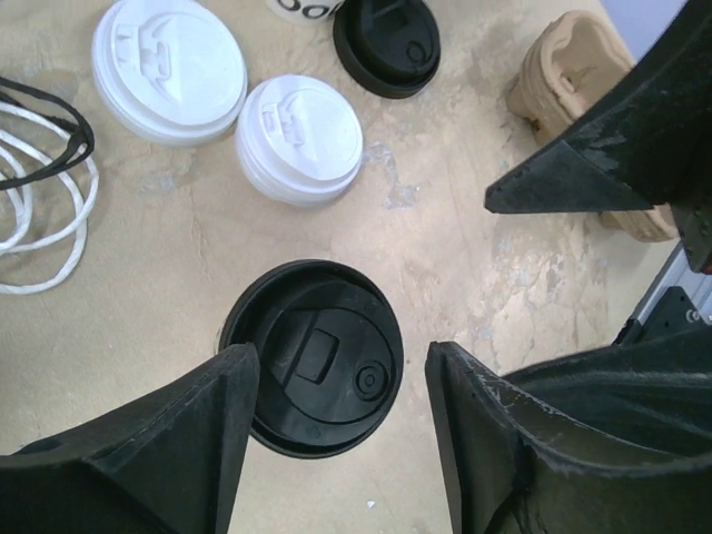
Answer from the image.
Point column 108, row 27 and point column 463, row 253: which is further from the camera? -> Point column 463, row 253
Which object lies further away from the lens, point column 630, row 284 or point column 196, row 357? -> Point column 630, row 284
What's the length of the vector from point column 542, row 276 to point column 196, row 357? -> 30.2 centimetres
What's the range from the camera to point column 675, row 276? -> 50.5 centimetres
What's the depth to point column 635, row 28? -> 51.6 centimetres
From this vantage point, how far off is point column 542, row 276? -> 42.9 centimetres
